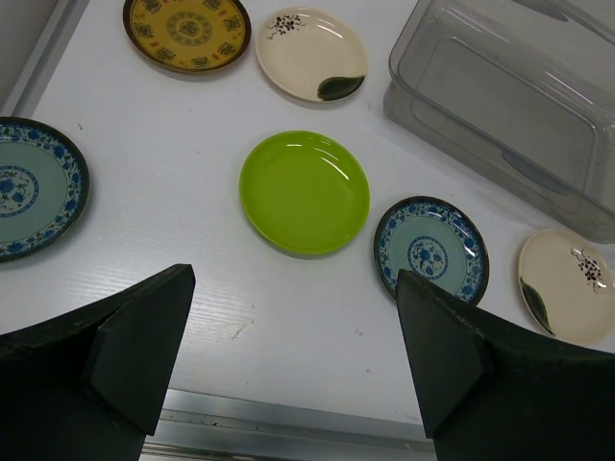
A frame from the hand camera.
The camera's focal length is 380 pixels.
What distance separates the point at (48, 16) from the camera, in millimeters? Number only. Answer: 436
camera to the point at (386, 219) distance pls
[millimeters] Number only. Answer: 441
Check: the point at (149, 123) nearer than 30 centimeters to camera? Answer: no
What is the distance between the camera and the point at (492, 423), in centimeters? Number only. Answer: 7.2
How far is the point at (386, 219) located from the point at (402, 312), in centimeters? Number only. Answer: 31.1
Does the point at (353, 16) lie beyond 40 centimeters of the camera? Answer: yes
